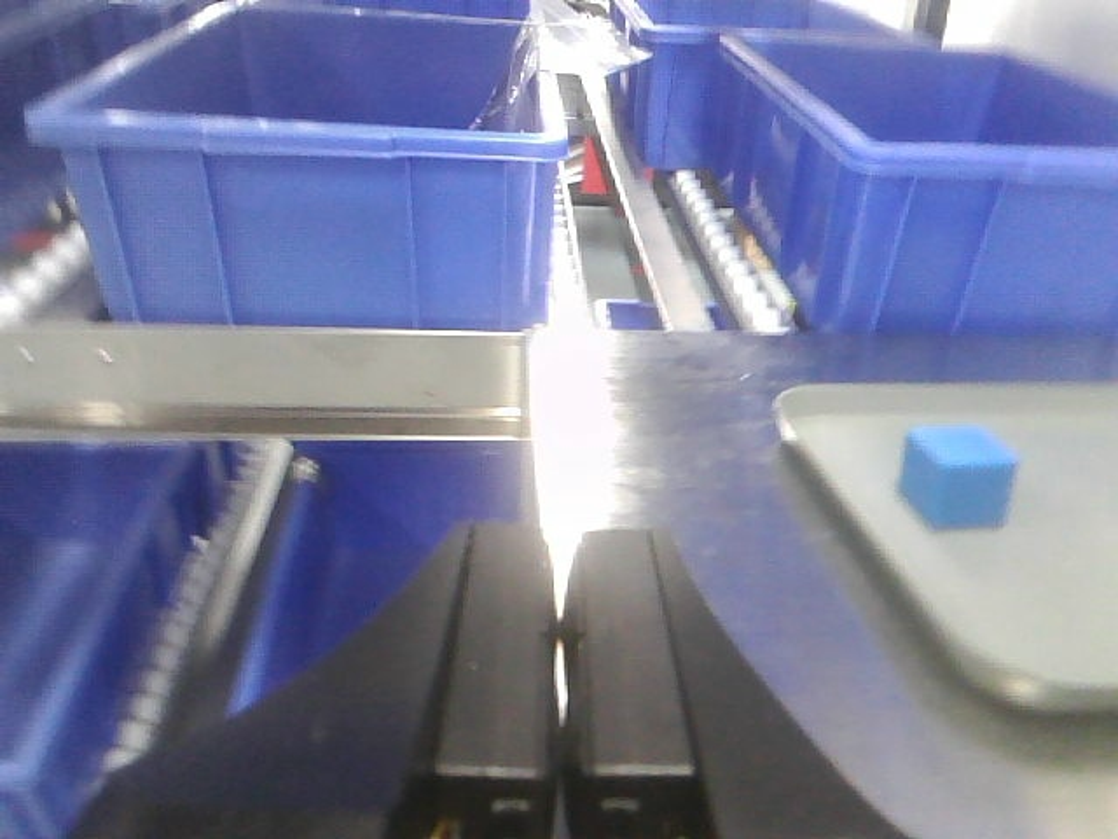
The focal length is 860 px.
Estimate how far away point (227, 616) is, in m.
1.162
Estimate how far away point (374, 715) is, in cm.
7.7
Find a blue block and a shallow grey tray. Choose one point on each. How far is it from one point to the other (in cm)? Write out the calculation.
Blue block: pixel (956, 472), depth ≈ 37.7 cm
Shallow grey tray: pixel (1019, 598), depth ≈ 34.6 cm
Gap across the image ≈ 4.8 cm
Depth gap = 37.7 - 34.6 = 3.1 cm
Straight-line distance = √(gap across the image² + depth gap²) = √(4.8² + 3.1²) = 5.7 cm
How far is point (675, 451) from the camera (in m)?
0.456
